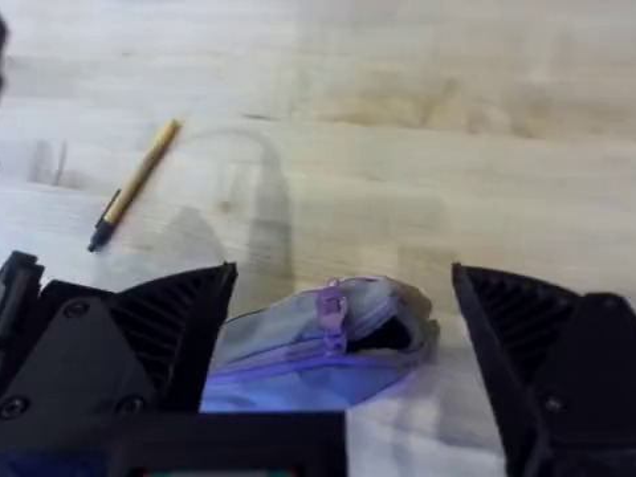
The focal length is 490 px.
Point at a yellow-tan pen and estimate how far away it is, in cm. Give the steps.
Position in the image: (137, 184)
Edges: (89, 251), (174, 120)
Apparent span = √((174 - 89)² + (251 - 120)²) = 156 px
True span ≈ 14.7 cm
Distance from the camera = focal length · true span / apparent span = 490 · 14.7 / 156 = 46.2 cm
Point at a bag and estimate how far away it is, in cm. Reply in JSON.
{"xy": [306, 351], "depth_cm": 28.6}
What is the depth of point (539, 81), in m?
0.361
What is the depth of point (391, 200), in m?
0.380
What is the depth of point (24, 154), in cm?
51.2
